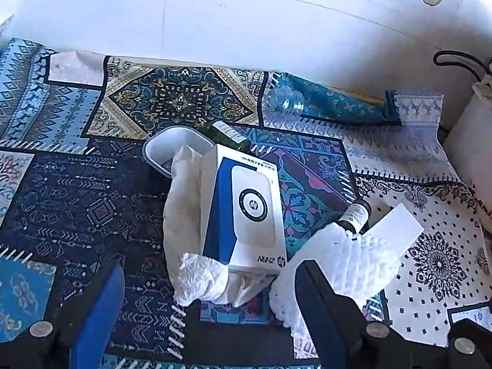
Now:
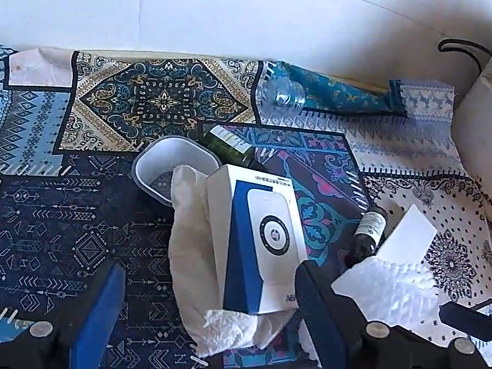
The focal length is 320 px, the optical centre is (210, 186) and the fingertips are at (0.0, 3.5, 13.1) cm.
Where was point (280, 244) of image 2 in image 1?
[257, 213]
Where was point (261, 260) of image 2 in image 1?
[237, 222]
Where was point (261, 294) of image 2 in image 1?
[234, 248]
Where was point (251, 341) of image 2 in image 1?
[225, 295]
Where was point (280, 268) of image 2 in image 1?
[256, 233]
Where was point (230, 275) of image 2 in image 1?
[210, 233]
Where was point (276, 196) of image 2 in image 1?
[258, 175]
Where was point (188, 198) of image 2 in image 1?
[184, 172]
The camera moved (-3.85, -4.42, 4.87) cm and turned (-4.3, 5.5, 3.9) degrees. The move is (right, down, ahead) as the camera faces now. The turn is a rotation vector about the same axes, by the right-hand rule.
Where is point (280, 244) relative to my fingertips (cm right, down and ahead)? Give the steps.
Same point in image 1: (257, 213)
Lens distortion: small
With the camera's turn undone = (257, 213) rotated by (4.3, -5.5, -3.9) degrees = (227, 187)
Shift in y = 187 - 244 = -57 px
Pixels from centre = 187 - 186 = 1 px
Depth = (focal length × move down - pixels from centre × move ahead) / shift = (320 × (-4.42) - 1 × 4.87) / (-57) = (-1414.4 - 4.87) / (-57) = -1419.27 / (-57) = 24.9 cm
Right of the camera ≈ 5.6 cm
Down from the camera ≈ 4.6 cm
Offset = (right, down, depth) - fingertips = (5.6, 4.6, 24.9) - (0.0, 3.5, 13.1) = (5.6, 1.1, 11.8) cm
If I closed now, would that point be between the fingertips? no
